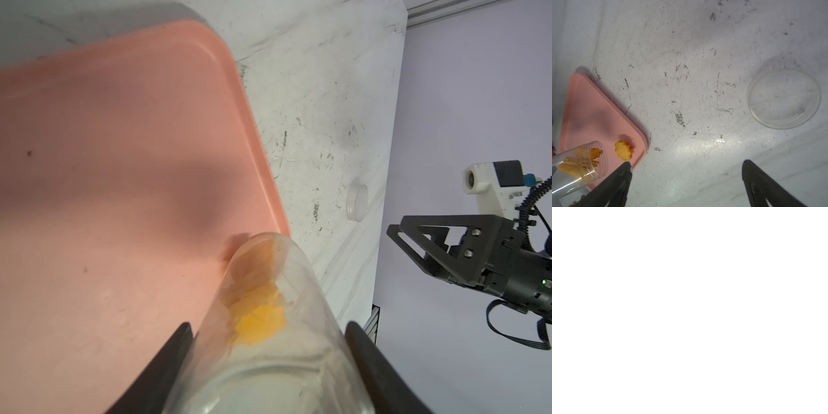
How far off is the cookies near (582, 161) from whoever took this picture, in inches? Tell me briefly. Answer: About 8.1in.
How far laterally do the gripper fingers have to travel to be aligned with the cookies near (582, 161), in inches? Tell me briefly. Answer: 7.3in to the left to line up with the cookies near (582, 161).
